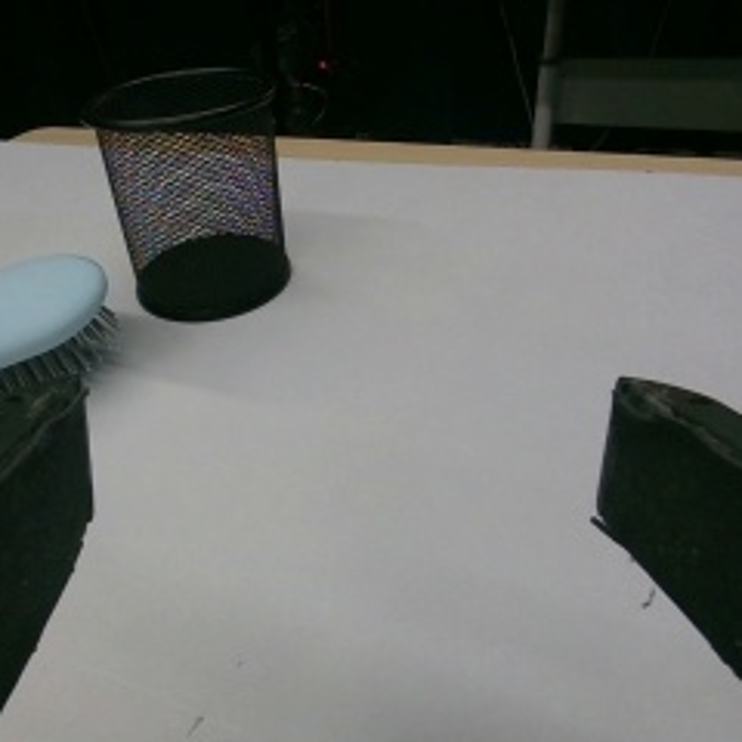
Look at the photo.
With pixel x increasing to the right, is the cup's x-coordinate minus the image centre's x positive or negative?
negative
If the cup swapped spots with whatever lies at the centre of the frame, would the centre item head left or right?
left
